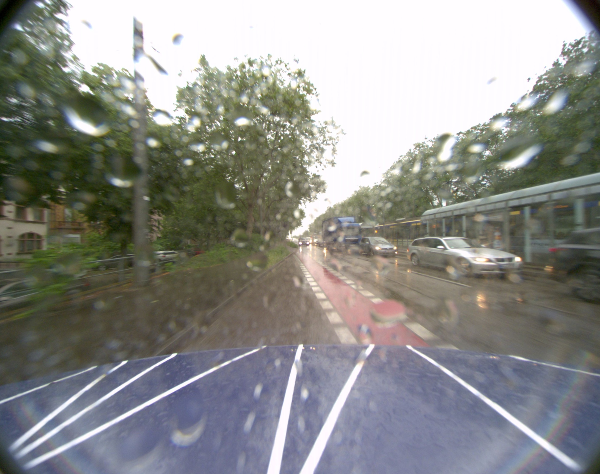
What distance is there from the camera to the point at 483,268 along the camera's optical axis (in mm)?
6743

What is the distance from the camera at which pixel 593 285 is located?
4233mm

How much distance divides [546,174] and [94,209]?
152 ft

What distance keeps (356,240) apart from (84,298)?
19.6m

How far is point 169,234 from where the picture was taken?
2918cm

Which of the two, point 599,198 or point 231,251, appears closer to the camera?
point 599,198

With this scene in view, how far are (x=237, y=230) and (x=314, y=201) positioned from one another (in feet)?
158

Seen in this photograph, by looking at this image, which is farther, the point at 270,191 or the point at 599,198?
the point at 270,191

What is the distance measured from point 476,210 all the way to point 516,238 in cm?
206

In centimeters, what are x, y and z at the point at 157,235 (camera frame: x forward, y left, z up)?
(4623, 3146, 90)

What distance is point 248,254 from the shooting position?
1853 centimetres

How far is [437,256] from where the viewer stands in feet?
28.1

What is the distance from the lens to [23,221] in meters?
22.3

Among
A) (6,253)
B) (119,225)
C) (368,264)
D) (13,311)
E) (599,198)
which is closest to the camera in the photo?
(13,311)

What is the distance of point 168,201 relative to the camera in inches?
770

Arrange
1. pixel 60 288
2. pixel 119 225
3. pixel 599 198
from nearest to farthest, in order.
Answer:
1. pixel 60 288
2. pixel 599 198
3. pixel 119 225

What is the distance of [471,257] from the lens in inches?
283

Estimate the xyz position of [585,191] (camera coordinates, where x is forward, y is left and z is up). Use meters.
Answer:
(6.33, -8.52, 1.43)

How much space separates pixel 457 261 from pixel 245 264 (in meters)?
10.3

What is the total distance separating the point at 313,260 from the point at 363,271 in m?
5.52

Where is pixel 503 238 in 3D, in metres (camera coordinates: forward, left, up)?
(8.67, -8.34, 0.05)

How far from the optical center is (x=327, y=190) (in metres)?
29.5

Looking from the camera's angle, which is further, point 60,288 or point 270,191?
point 270,191
